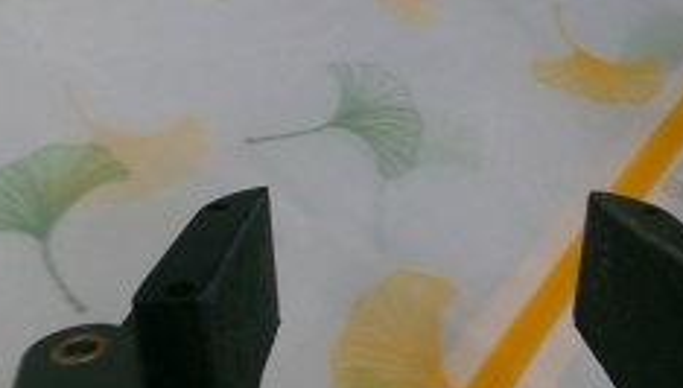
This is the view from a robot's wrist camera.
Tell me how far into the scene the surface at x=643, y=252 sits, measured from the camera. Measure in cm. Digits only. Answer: 8.7
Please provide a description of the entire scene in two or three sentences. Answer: The photo shows a pale surface printed with green and yellow fan-shaped leaves that resemble ginkgo leaves. A yellow-orange strip runs diagonally across the right side. Two dark gripper fingers extend into view from the lower part of the frame.
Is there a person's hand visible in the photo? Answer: No, no person's hand is visible.
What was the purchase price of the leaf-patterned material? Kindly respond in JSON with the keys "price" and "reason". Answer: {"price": null, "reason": "The price cannot be determined from the photo."}
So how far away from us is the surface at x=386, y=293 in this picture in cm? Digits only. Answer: 17.5
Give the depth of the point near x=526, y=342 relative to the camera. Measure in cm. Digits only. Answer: 16.7
